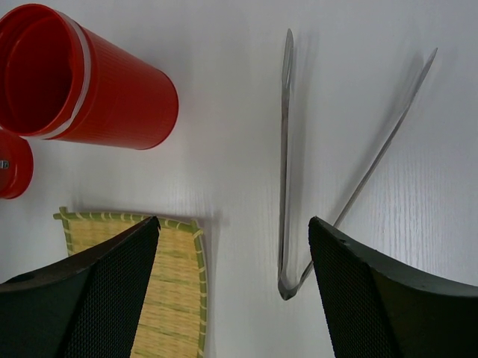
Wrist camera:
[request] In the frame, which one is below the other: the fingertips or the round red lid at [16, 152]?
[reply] the fingertips
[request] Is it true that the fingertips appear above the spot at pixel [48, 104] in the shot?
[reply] no
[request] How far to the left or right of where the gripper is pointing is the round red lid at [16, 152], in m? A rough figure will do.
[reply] 0.32m to the left
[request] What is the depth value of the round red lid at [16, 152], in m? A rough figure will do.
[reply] 0.42m
